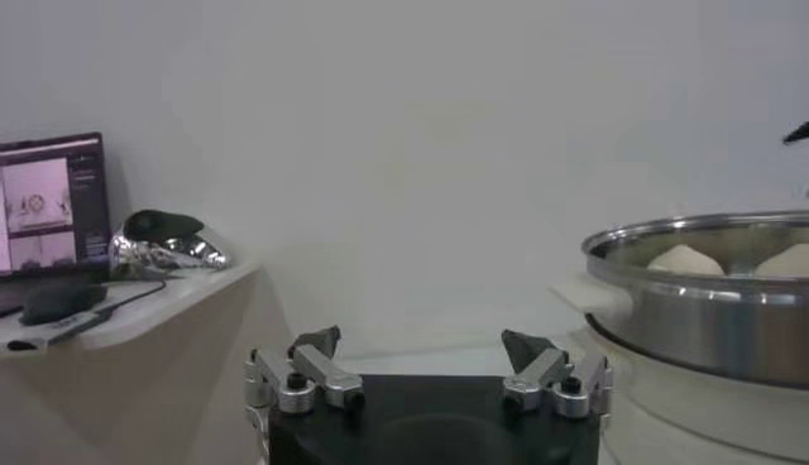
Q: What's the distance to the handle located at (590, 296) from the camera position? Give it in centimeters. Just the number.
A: 36.4
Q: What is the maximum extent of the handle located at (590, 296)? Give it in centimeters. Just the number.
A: 6.7
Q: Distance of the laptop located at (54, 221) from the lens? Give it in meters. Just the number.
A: 0.729
